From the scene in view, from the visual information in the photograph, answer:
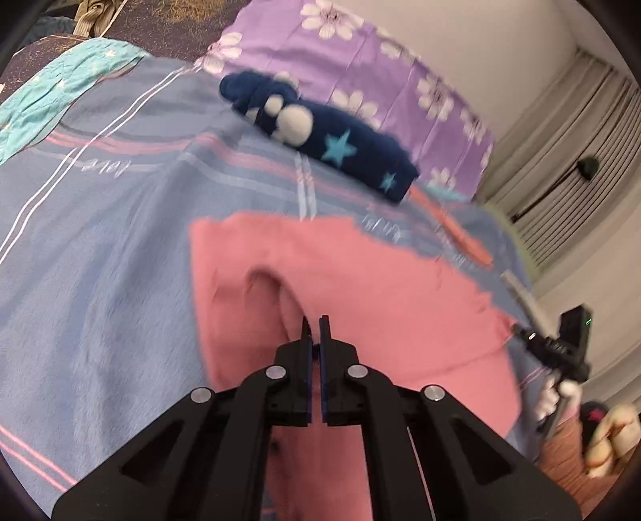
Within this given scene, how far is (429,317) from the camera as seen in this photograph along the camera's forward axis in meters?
0.224

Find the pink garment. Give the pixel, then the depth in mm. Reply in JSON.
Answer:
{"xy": [360, 289], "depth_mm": 202}

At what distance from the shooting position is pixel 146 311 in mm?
121

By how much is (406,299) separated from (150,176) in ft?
0.878

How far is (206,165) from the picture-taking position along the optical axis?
0.709 feet

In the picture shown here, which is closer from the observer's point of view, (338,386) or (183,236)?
(338,386)

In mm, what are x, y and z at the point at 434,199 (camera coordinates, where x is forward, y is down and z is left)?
(807, -223, -429)

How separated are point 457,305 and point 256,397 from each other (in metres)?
0.285

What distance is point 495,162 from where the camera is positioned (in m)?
1.260

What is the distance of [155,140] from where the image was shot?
231 millimetres

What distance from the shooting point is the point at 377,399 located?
2.48 inches

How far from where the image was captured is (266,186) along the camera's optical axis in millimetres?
248

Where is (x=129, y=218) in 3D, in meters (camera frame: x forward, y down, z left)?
(0.145, -0.032, 0.142)

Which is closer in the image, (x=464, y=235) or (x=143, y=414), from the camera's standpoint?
(x=143, y=414)

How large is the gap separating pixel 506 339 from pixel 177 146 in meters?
0.502

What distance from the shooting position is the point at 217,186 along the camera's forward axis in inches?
8.37

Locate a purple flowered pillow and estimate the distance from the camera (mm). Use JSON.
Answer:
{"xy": [360, 60], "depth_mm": 705}

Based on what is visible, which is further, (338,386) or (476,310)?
(476,310)

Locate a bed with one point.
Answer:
(100,249)

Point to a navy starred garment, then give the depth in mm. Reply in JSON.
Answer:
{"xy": [332, 148], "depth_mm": 345}

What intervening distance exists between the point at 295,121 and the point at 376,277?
26.4 centimetres
